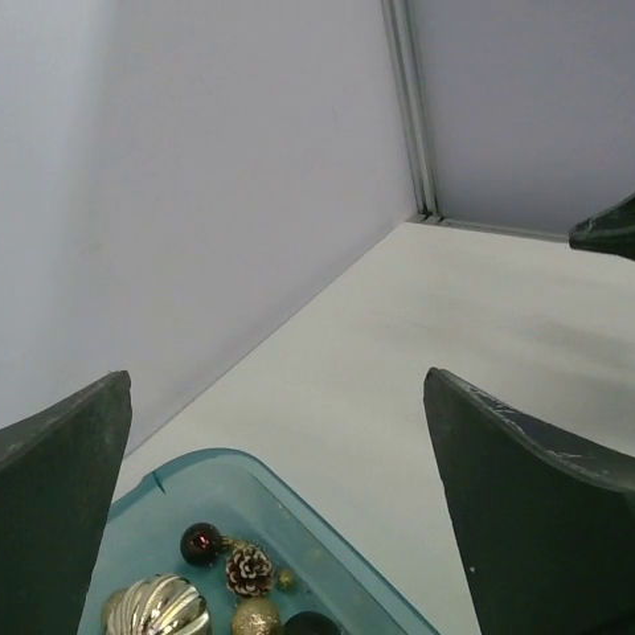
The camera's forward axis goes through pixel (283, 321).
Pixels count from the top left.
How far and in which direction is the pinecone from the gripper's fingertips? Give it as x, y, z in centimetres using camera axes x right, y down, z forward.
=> (-2.5, 18.0, 25.9)
